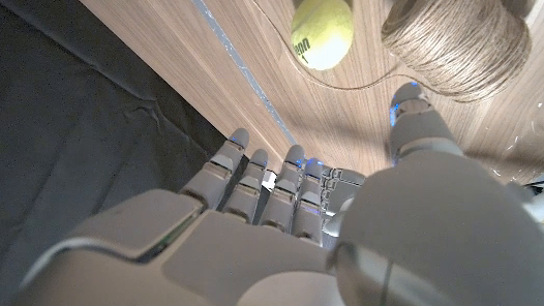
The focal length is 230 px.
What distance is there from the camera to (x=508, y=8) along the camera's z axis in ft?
0.65

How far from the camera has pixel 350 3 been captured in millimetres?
252

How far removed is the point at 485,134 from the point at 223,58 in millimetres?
428

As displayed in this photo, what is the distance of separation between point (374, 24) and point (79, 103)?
50.4 cm

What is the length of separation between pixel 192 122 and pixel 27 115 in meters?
0.31

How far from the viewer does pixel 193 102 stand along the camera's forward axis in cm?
63.5

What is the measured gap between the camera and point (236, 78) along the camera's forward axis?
1.496ft

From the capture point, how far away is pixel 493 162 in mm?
361

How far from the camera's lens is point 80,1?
44.9 centimetres

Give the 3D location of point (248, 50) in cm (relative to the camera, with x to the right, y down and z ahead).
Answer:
(-3.4, -14.7, 37.7)

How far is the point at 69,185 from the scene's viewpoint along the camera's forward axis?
0.44 m

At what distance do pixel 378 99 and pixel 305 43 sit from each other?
17.4 centimetres

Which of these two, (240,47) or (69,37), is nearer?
(240,47)

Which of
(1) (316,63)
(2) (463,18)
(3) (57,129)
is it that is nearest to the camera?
(2) (463,18)

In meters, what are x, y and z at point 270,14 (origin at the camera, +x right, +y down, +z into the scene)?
(0.000, -0.160, 0.307)

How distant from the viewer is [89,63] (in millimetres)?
461

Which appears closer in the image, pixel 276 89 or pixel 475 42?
pixel 475 42

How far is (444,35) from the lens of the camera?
176mm

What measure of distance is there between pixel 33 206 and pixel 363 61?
56.7cm

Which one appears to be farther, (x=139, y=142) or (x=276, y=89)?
(x=139, y=142)

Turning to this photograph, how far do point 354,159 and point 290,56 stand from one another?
0.30 meters

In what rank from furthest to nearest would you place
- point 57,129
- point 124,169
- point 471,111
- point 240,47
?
point 124,169, point 57,129, point 240,47, point 471,111

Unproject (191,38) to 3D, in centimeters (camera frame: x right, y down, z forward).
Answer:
(-13.2, -17.5, 41.0)
